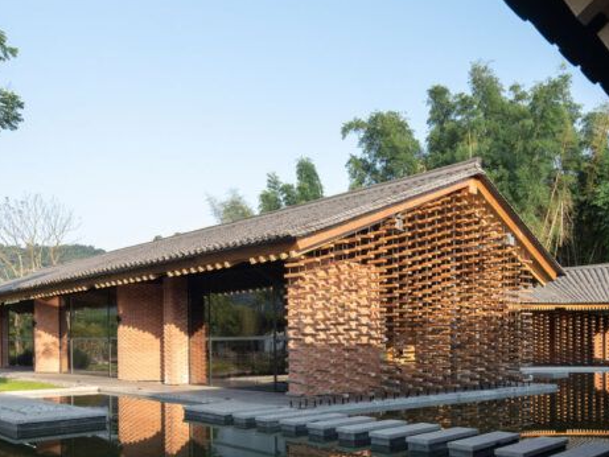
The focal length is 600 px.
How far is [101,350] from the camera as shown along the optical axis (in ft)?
72.4

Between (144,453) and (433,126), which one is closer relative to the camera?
(144,453)

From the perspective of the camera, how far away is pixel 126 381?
19.4 metres

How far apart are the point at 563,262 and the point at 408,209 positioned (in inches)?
991

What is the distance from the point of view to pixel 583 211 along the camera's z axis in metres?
33.5

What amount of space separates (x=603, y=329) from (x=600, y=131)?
514 inches

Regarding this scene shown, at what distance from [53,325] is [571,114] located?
2936 cm

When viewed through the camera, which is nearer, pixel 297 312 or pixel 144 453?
pixel 144 453

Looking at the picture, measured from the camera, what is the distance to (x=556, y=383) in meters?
17.5

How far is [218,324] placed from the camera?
684 inches

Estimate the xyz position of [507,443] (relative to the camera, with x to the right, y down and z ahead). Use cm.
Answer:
(281, 298, 785)

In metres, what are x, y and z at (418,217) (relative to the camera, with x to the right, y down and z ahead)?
(2.80, -0.27, 14.56)

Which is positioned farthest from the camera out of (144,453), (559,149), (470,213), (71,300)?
(559,149)

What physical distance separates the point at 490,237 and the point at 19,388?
1371 cm

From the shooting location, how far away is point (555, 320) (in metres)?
25.0

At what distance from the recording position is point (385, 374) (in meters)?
13.5

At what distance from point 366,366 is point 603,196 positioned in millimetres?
24722

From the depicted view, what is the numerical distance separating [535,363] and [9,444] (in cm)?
2088

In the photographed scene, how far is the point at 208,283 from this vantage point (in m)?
17.6

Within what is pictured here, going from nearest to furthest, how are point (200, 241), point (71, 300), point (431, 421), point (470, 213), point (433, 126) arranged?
point (431, 421), point (470, 213), point (200, 241), point (71, 300), point (433, 126)

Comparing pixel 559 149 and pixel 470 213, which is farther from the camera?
pixel 559 149

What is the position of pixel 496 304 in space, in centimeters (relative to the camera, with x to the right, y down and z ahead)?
(525, 207, 1585)

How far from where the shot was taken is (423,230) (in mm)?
14546
